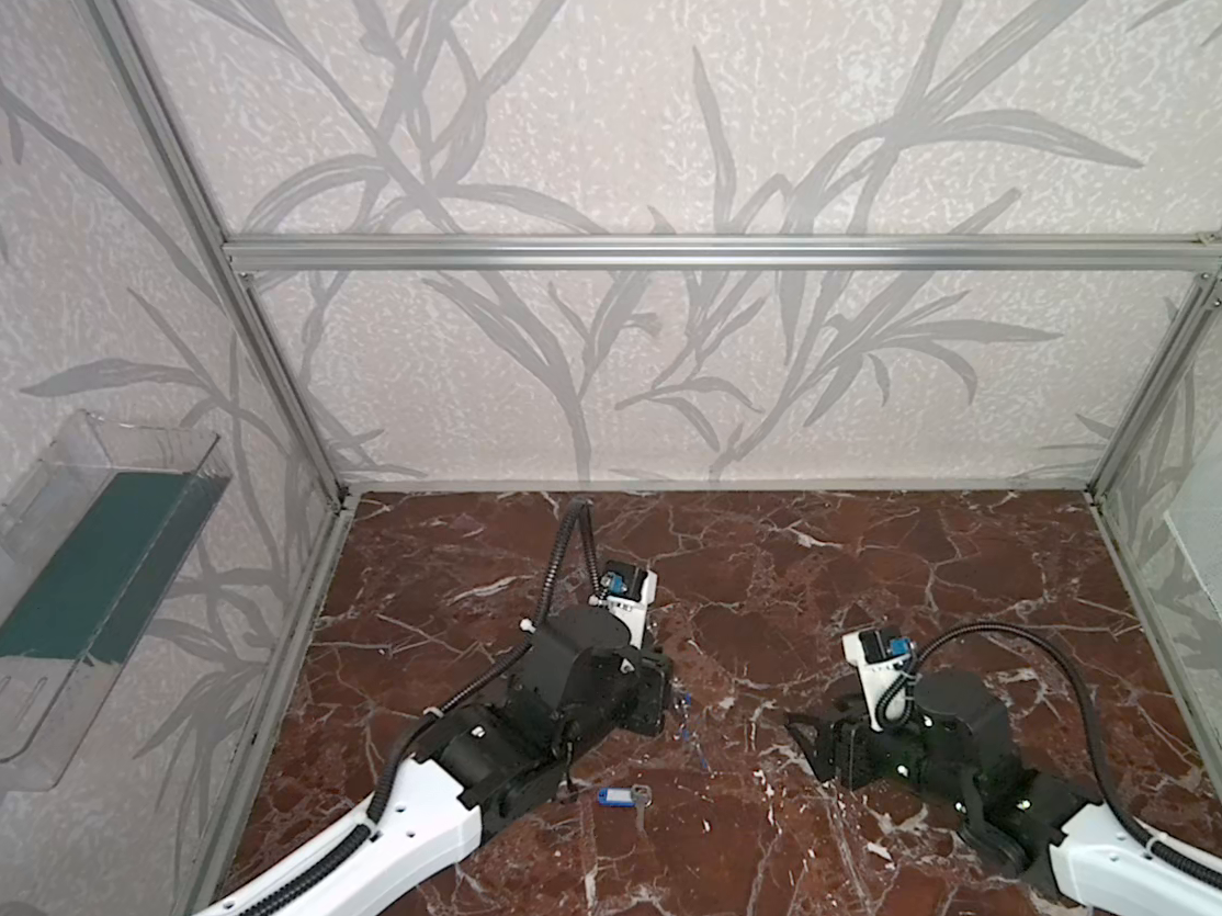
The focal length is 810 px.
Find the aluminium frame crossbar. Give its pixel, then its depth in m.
(1139, 255), 0.976 m
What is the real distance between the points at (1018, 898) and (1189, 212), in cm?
81.4
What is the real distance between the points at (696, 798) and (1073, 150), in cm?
84.7
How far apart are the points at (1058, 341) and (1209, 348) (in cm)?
18.2
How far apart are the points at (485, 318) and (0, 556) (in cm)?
58.8
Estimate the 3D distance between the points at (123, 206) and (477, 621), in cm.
59.5
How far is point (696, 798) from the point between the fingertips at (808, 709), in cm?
19.1
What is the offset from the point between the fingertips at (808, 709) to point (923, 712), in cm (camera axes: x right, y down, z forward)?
6.3, -3.2, -18.4
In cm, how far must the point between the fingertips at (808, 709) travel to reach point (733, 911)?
22.8
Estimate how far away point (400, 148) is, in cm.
89.5
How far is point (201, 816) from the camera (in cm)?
94.7
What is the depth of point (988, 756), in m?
0.632
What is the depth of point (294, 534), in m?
1.193
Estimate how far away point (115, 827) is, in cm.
81.4
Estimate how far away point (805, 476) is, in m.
1.276
